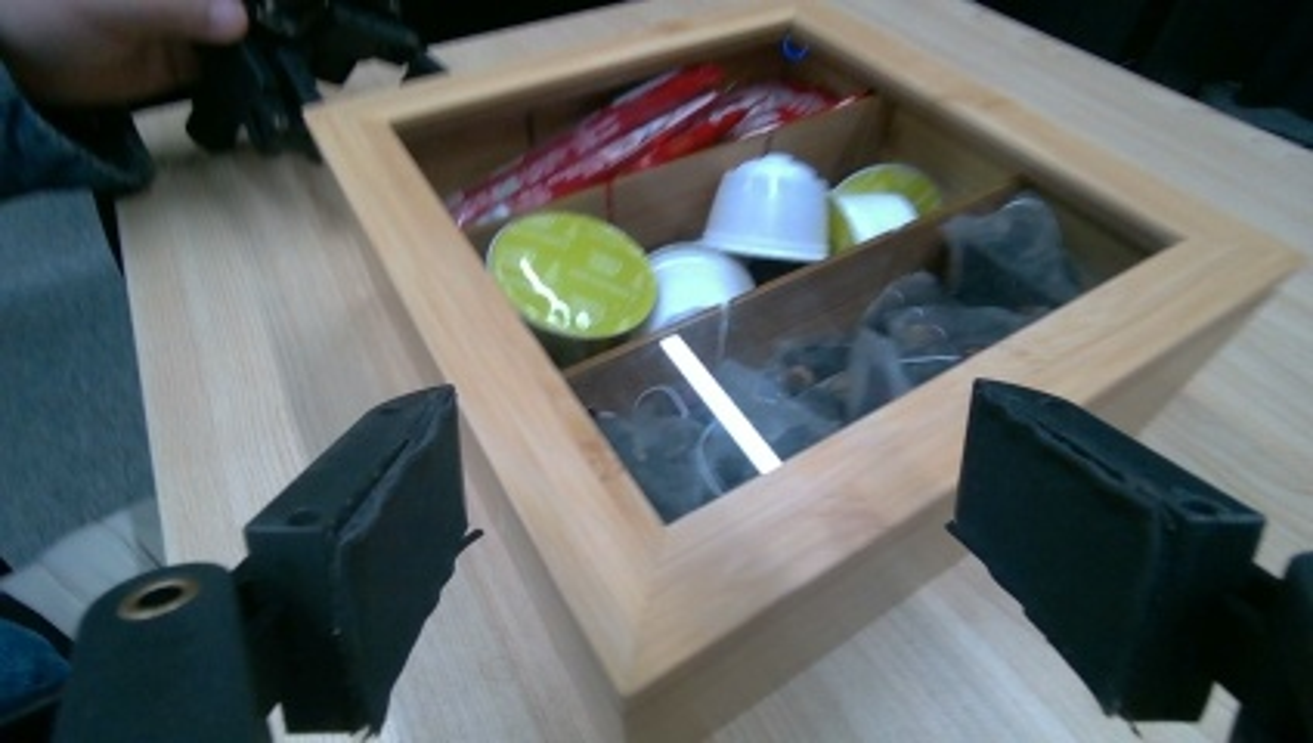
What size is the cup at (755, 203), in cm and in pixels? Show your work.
True size ≈ 3.8 cm
Edge pixels: (717, 198), (825, 212)
Size in the image = √((825 − 717)² + (212 − 198)²) = 109 px
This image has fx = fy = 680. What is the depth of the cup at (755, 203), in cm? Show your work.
Depth = focal length × true size / size in the image = 680 × 3.8 / 109 = 23.7 cm
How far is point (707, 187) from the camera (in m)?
0.255
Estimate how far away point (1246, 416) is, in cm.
26.4
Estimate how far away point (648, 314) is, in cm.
21.1
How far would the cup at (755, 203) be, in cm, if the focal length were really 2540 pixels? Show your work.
Depth = focal length × true size / size in the image = 2540 × 3.8 / 109 = 88.6 cm
